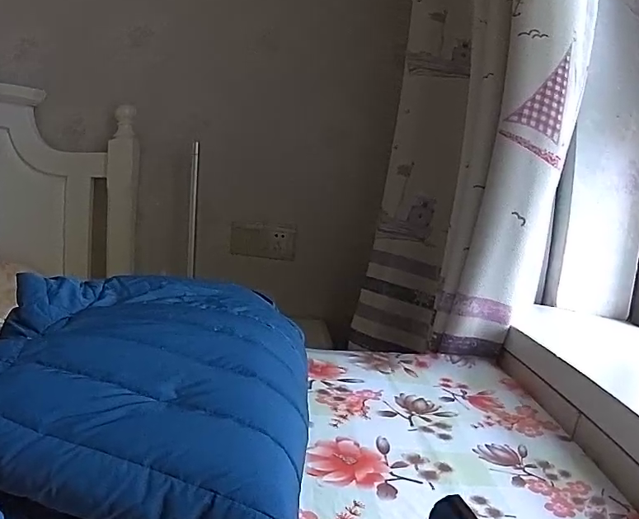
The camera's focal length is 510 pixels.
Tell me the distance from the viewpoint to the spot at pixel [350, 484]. Roughly 15.3 inches
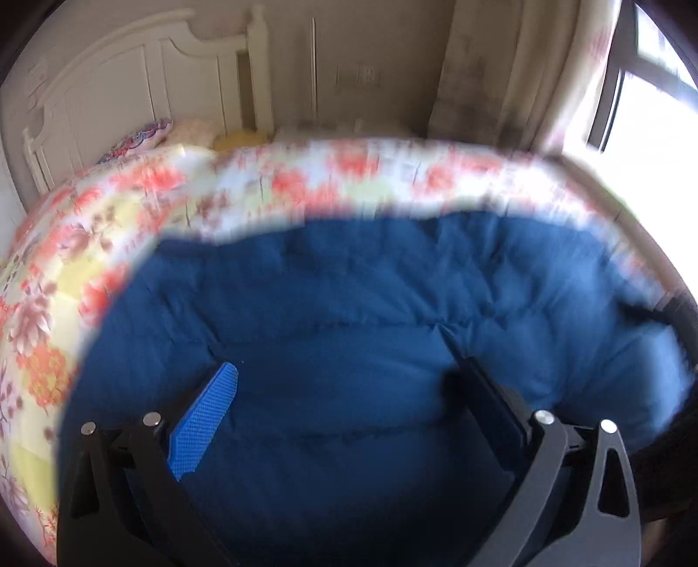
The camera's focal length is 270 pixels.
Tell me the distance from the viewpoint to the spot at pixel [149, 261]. Roughly 6.2 inches
